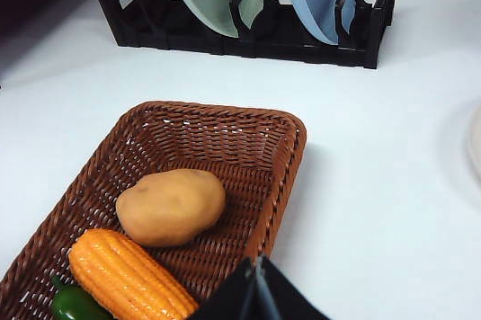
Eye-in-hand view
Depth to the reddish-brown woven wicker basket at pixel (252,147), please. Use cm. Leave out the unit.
41.2
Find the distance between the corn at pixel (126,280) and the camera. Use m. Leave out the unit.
0.301
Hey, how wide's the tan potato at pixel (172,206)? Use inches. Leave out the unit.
2.5
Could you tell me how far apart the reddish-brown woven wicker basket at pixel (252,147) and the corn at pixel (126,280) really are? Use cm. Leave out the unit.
18.2
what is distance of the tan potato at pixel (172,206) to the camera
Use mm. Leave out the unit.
328
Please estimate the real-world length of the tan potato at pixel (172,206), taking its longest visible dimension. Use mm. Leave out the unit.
89
